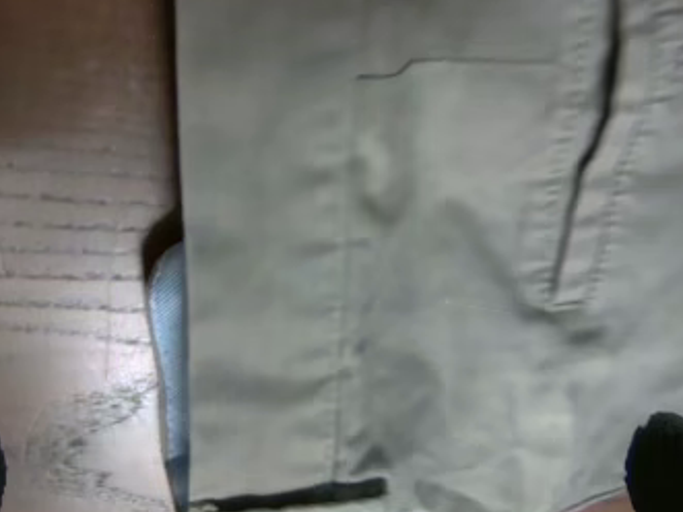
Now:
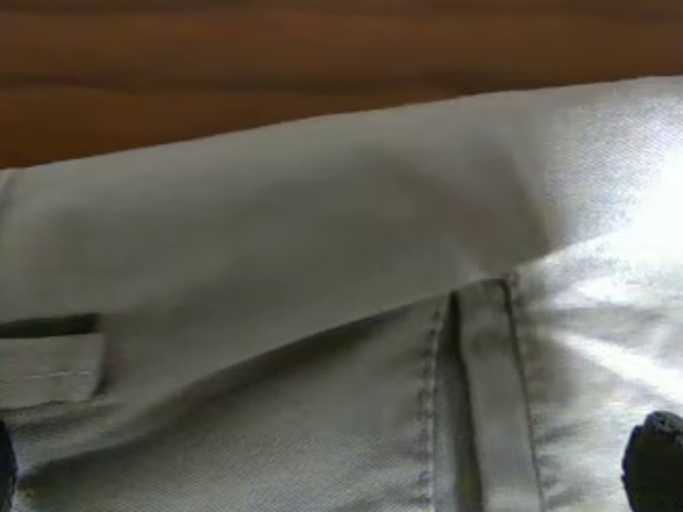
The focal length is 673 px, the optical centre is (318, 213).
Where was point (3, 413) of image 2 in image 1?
moved
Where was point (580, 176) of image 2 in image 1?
out of view
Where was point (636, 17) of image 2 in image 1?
out of view
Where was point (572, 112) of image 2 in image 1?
out of view
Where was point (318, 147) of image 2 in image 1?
out of view
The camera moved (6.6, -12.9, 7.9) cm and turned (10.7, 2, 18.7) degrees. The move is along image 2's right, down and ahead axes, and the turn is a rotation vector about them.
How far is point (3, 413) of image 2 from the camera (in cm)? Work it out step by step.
In image 1: it moved, so can't triangulate
Depth ≈ 9.9 cm
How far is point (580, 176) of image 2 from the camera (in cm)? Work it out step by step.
In image 1: out of view, so can't triangulate
Depth ≈ 14.1 cm
